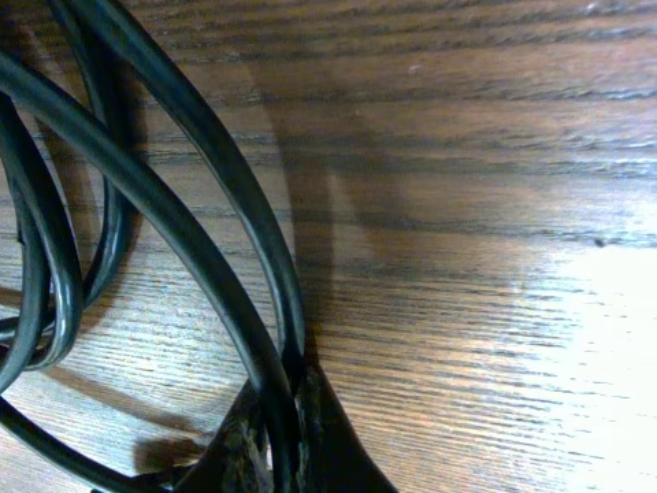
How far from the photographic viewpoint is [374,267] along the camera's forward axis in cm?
8.3

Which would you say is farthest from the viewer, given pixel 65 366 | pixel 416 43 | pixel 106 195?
pixel 65 366

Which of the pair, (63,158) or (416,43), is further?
(63,158)

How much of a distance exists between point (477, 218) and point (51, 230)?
86 millimetres

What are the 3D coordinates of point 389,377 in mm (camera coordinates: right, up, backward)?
(12, -27, -93)

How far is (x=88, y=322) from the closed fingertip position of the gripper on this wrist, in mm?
56

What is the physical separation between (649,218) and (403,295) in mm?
38

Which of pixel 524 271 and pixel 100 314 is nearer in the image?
pixel 524 271

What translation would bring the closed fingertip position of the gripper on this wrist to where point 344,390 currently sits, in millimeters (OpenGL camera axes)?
(14, 3, -3)

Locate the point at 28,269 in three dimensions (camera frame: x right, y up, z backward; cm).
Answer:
(-7.0, -0.5, -9.6)

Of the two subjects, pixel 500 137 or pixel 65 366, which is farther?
pixel 65 366

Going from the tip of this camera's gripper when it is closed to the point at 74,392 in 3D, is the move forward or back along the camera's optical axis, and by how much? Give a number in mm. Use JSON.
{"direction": "forward", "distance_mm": 30}

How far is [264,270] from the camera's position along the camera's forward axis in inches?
3.26

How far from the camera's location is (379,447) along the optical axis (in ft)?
0.335

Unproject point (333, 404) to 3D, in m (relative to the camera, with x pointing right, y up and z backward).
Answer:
(0.001, -0.027, -0.076)

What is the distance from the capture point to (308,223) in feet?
0.270

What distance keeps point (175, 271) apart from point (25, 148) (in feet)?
0.132

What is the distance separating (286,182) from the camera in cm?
8.0

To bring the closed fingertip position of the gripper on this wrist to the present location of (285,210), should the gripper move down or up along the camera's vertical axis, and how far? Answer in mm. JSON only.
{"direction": "up", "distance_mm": 41}

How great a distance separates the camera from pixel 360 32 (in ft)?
0.220

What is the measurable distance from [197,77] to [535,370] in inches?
3.15

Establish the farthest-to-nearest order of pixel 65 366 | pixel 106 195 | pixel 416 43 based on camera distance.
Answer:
pixel 65 366 > pixel 106 195 > pixel 416 43

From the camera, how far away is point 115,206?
0.289 ft

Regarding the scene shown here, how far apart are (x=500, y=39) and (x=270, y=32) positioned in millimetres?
34

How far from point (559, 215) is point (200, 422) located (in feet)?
0.317

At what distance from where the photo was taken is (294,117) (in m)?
0.075

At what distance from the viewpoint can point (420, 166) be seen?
0.074m
